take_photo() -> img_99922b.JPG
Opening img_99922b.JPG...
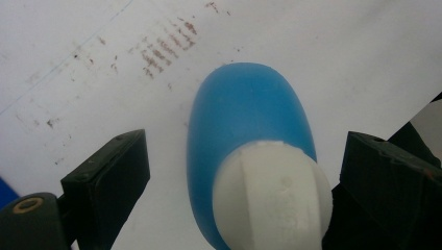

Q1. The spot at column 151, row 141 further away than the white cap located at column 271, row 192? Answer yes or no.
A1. Yes

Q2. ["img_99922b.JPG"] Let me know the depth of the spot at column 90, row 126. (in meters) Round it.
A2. 0.24 m

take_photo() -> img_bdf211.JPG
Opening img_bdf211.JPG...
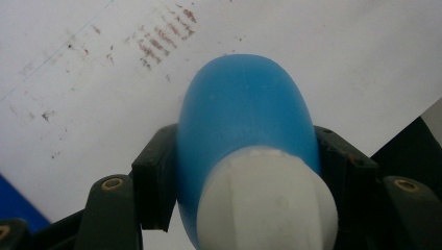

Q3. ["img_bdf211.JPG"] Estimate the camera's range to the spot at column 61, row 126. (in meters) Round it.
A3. 0.23 m

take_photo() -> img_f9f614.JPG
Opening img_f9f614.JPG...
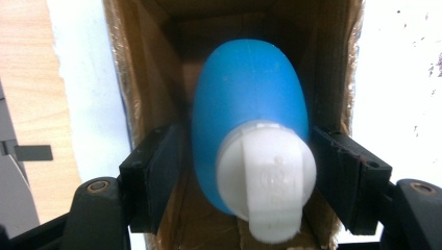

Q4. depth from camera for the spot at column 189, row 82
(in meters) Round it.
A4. 0.26 m

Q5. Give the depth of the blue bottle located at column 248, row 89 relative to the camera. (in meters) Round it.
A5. 0.08 m

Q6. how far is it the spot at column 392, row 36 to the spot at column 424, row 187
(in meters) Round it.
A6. 0.25 m

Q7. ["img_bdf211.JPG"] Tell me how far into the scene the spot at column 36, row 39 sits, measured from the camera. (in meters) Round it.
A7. 0.23 m

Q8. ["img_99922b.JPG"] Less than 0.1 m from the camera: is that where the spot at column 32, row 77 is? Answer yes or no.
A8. No

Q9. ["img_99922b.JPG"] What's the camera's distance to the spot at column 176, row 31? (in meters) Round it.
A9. 0.24 m

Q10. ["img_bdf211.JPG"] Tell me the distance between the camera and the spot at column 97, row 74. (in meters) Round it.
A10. 0.23 m

